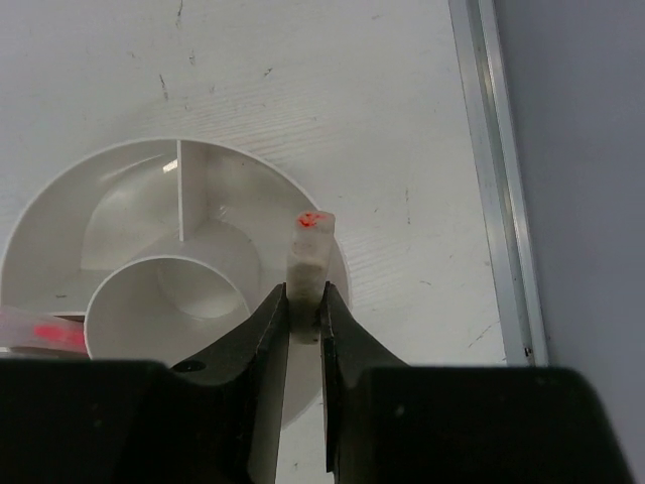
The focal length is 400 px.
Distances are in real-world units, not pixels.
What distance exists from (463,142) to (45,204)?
24.5 cm

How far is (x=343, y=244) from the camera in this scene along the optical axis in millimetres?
274

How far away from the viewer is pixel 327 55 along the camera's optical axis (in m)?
0.25

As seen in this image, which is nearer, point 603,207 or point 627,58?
point 627,58

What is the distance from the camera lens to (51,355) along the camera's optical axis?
0.16 m

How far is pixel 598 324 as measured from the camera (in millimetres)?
291

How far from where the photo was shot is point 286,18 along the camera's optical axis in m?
0.24

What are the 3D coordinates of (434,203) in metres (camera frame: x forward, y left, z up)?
(0.277, -0.079, 0.031)

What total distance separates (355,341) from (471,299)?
232 millimetres

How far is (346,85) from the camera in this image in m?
0.25

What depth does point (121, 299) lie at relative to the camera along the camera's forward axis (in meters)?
0.17

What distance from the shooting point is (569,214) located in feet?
0.93

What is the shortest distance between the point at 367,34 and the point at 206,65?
0.337 ft

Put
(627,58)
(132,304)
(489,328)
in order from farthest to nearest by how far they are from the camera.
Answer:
(489,328)
(627,58)
(132,304)

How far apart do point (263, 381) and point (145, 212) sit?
198 mm

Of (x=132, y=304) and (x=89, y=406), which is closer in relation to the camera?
(x=89, y=406)

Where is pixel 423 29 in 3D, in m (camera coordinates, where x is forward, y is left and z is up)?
(0.253, -0.065, 0.141)
